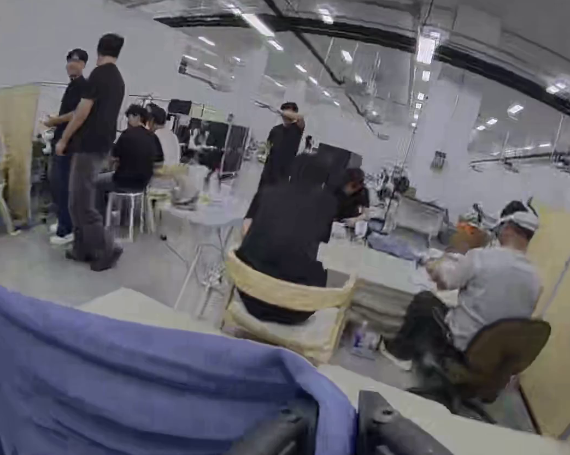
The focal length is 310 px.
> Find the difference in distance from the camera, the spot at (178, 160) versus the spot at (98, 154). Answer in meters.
1.12
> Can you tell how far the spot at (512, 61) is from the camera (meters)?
4.49
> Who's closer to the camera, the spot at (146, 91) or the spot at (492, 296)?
spot at (492, 296)
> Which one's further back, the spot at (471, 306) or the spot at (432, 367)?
spot at (432, 367)
